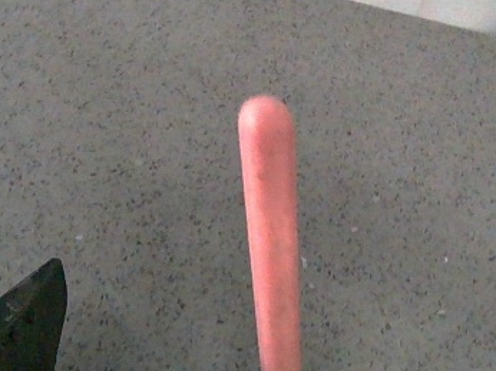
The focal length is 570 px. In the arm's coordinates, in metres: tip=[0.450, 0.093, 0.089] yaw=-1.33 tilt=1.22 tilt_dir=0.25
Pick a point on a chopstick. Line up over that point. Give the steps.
Chopstick: pixel (268, 270)
Going straight down, the gripper lands at: (287, 275)
Gap right in the image ≈ -0.004 m
Gap up in the image ≈ -0.004 m
Image right, in the arm's axes = (cos(yaw), sin(yaw)) = (cos(-1.33), sin(-1.33)) = (0.238, -0.971)
Image up, in the arm's axes = (-sin(yaw), cos(yaw)) = (0.971, 0.238)
Move = gap right × image right + gap up × image up = -0.004 × (0.238, -0.971) + (-0.004) × (0.971, 0.238) = (-0.005, 0.003) m
Goal = tip + move = (0.450, 0.093) + (-0.005, 0.003) = (0.445, 0.096) m
Distance to move = √((-0.005)² + 0.003²) = 0.006 m
Lined up before the move (within 0.02 m)? 0.006 < 0.02, so yes
